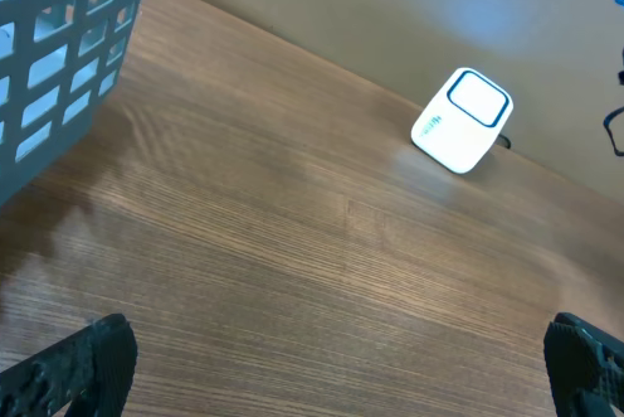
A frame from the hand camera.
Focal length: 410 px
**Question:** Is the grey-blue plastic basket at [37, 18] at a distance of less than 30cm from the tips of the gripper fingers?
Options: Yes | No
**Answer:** Yes

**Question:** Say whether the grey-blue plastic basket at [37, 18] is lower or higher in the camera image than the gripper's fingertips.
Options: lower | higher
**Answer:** higher

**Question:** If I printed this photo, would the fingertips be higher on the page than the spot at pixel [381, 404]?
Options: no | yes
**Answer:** yes

